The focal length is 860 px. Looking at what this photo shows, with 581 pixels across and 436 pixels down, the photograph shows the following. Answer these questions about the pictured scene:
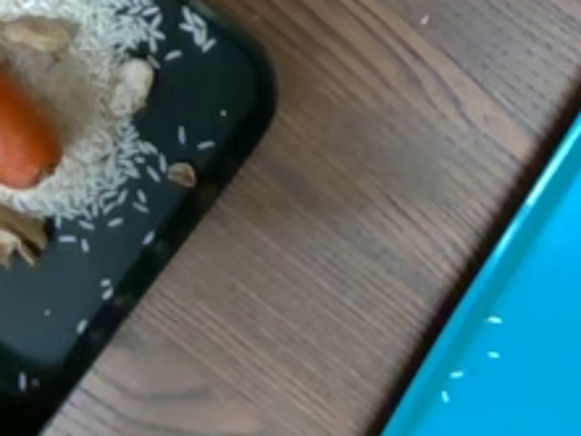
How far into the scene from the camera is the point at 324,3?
1.035 ft

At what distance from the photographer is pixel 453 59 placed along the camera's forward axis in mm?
317

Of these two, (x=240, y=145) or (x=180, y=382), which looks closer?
(x=240, y=145)

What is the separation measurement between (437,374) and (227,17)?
0.16m

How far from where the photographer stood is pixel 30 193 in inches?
13.00

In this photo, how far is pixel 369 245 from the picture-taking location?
335mm

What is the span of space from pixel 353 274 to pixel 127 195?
0.299 ft

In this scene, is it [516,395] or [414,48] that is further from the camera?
[516,395]

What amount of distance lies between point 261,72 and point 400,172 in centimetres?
6.5

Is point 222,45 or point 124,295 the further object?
point 124,295

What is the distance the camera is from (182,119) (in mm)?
324

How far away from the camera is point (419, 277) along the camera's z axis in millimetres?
337

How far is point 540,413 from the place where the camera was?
0.34 m

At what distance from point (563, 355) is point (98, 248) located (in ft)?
0.62

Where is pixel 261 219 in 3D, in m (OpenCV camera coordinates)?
(-0.010, 0.000, 0.335)

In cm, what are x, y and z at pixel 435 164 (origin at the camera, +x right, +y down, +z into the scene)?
(5.6, -2.1, 32.7)

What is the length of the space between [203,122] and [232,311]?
7.6 cm

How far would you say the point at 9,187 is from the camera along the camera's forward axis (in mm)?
330

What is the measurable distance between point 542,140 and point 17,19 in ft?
0.64

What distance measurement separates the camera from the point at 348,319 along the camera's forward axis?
34.2cm

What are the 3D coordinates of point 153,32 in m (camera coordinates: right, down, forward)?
(-0.048, -0.067, 0.316)
